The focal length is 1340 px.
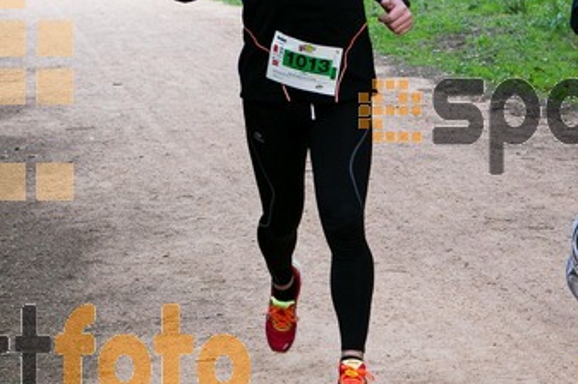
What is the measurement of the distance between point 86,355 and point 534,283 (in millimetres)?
2394

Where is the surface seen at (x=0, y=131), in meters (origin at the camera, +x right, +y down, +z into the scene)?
(-2.64, -0.56, 12.28)

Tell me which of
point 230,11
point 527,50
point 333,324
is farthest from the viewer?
point 230,11

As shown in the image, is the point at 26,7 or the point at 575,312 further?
the point at 26,7

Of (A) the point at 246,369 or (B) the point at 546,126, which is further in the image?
(B) the point at 546,126

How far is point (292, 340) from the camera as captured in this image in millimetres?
6030

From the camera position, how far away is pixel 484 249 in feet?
25.7

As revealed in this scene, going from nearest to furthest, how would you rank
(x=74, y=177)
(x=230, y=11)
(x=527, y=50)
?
1. (x=74, y=177)
2. (x=527, y=50)
3. (x=230, y=11)

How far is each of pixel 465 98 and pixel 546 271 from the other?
17.9 feet

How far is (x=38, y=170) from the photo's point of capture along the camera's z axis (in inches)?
416

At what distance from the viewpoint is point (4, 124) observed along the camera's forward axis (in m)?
12.6

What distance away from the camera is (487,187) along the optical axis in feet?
30.8

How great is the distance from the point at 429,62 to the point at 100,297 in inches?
322

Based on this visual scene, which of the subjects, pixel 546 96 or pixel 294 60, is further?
pixel 546 96

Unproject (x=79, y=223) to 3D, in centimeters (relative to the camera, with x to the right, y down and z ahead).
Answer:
(-139, 21, 892)

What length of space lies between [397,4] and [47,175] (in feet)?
18.1

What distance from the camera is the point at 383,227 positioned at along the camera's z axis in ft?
27.7

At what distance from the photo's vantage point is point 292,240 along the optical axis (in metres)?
5.79

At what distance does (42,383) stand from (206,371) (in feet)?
2.45

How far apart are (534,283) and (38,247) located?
124 inches

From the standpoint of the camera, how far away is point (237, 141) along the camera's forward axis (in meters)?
11.2

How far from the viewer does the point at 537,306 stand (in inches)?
267

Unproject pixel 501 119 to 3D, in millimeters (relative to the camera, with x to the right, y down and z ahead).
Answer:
(1844, -633, 11665)
